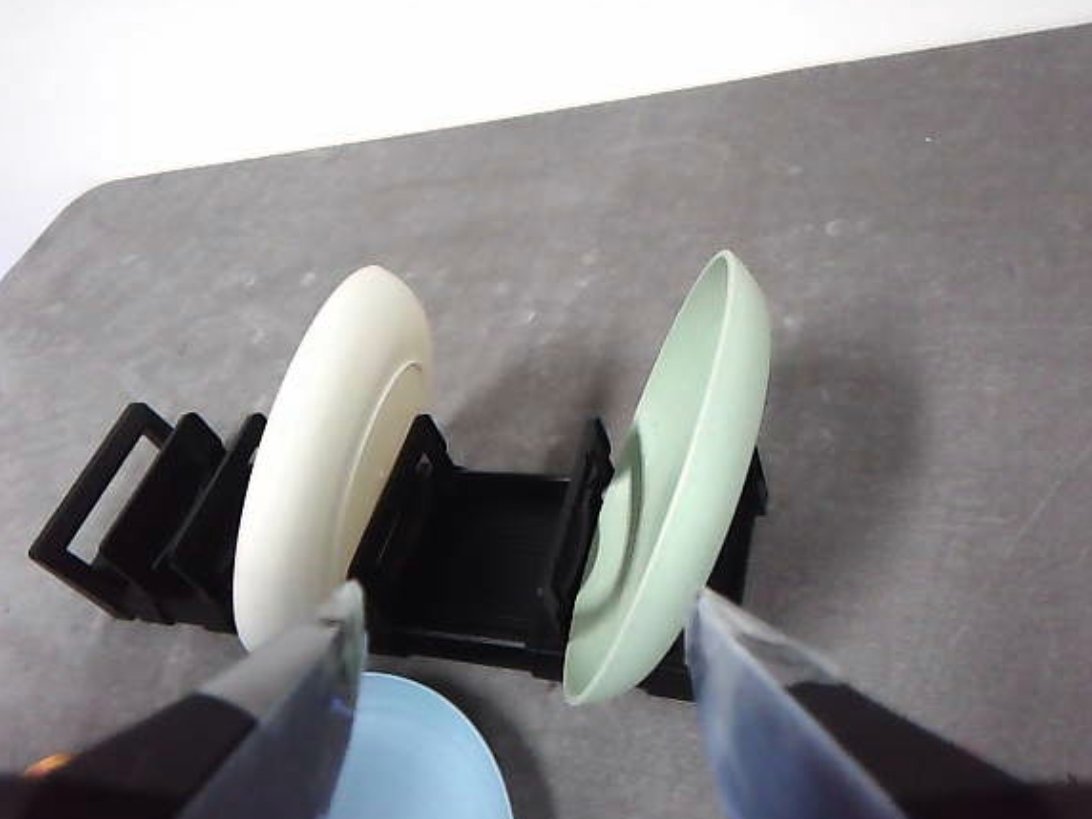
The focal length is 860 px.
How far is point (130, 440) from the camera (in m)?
0.562
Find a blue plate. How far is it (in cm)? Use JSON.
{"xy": [422, 814], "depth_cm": 40.6}
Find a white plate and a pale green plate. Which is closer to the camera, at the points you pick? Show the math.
White plate: at (354, 388), depth ≈ 35.4 cm
Pale green plate: at (686, 459), depth ≈ 27.7 cm
Comparison: 27.7 < 35.4
Closer to the camera: pale green plate
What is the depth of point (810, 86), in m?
0.664
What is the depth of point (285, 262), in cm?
76.5
